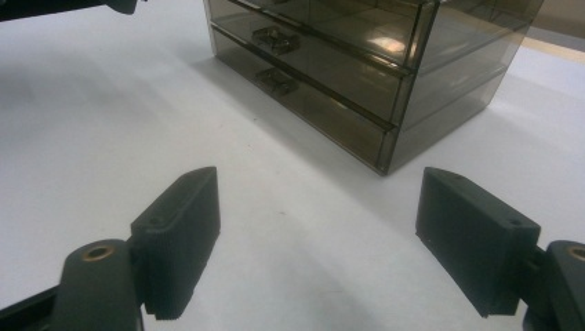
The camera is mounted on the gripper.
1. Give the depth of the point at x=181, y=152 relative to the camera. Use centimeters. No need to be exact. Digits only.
21
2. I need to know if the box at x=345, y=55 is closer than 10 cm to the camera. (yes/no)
No
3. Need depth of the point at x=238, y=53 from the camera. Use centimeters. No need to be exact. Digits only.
28
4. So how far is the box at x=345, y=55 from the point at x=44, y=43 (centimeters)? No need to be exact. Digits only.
37
